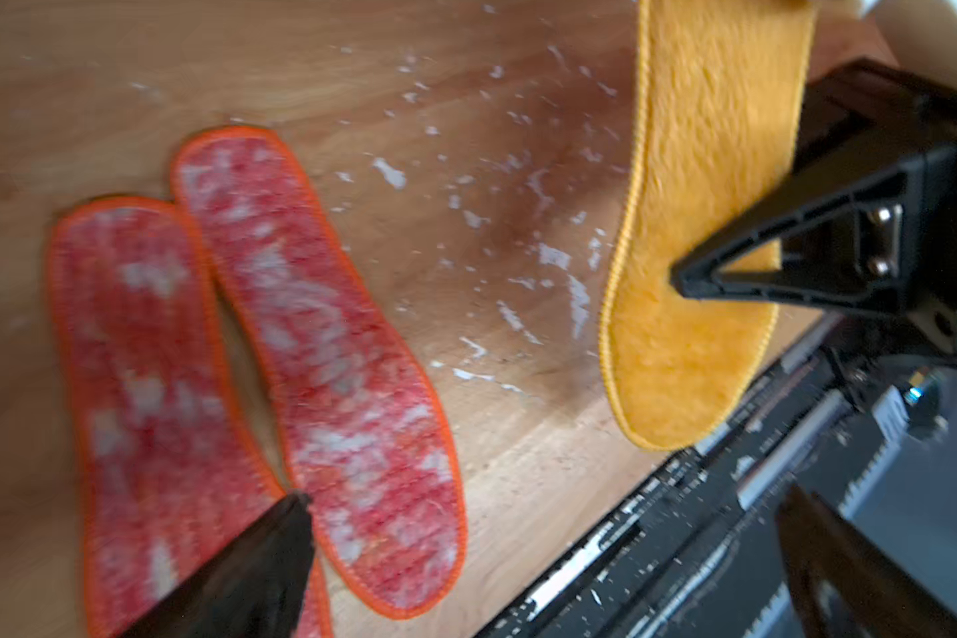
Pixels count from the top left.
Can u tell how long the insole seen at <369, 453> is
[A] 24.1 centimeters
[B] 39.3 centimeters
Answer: A
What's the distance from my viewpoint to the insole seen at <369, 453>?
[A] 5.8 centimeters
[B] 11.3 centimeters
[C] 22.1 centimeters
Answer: C
